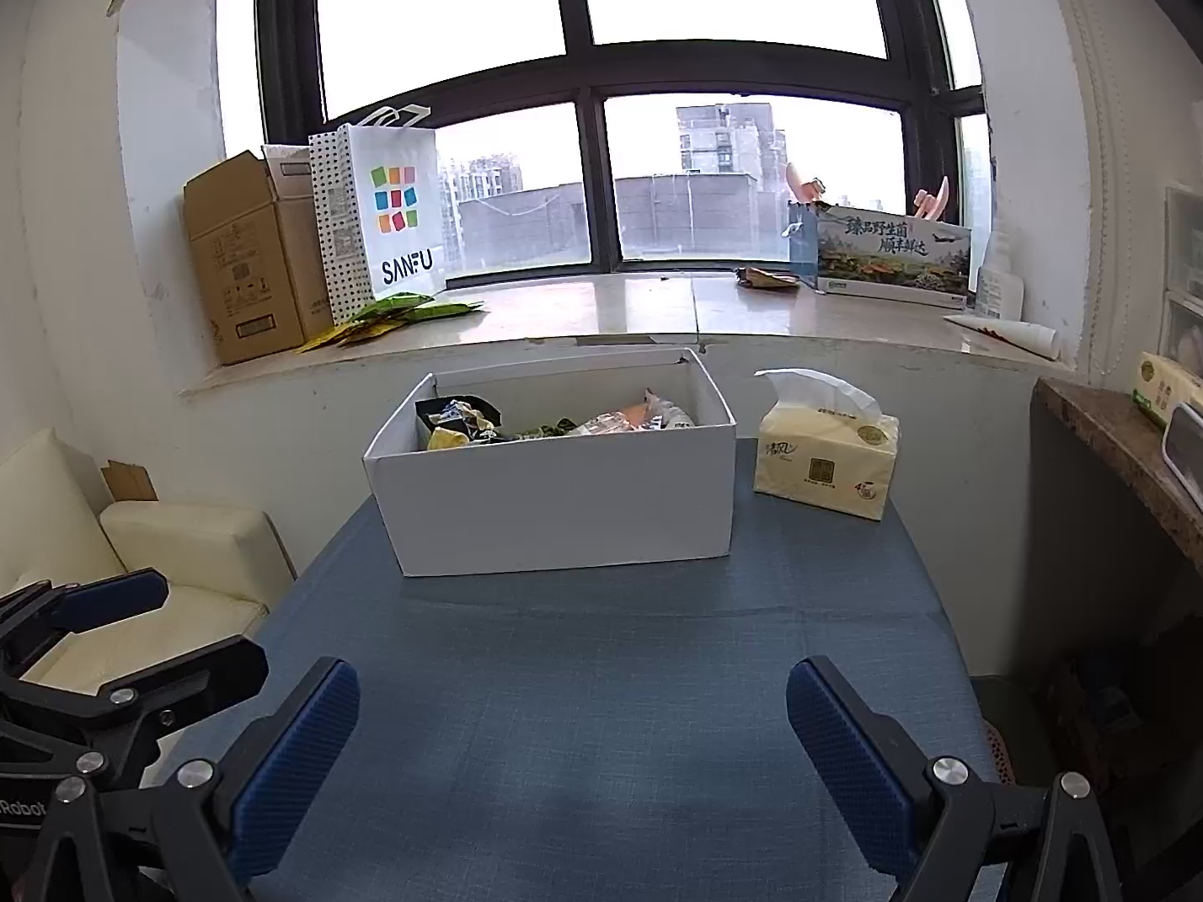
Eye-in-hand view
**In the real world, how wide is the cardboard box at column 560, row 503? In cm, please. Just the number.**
28.3

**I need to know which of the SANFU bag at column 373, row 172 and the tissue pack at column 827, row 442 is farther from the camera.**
SANFU bag

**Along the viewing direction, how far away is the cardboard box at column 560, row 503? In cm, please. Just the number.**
39.8

